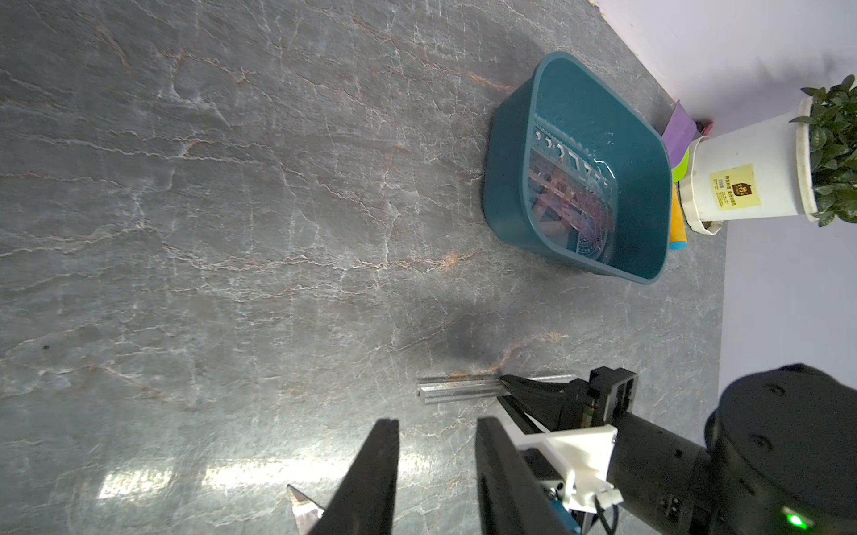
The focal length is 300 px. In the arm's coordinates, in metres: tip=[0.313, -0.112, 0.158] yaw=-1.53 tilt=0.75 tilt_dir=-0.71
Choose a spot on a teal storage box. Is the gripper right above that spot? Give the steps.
Teal storage box: at (510, 185)
Going straight down, the gripper lands at: (324, 349)
Gap right in the image ≈ 0.130 m
Gap up in the image ≈ 0.117 m
Image right, in the arm's axes = (cos(yaw), sin(yaw)) = (cos(-1.53), sin(-1.53)) = (0.041, -0.999)
Image up, in the arm's axes = (-sin(yaw), cos(yaw)) = (0.999, 0.041)
Move = gap right × image right + gap up × image up = 0.130 × (0.041, -0.999) + 0.117 × (0.999, 0.041) = (0.122, -0.125) m
New position = tip + move = (0.313, -0.112) + (0.122, -0.125) = (0.435, -0.237) m
Length of the move = √(0.122² + (-0.125)²) = 0.175 m
Lined up (within 0.02 m)? 0.175 ≥ 0.02, so no
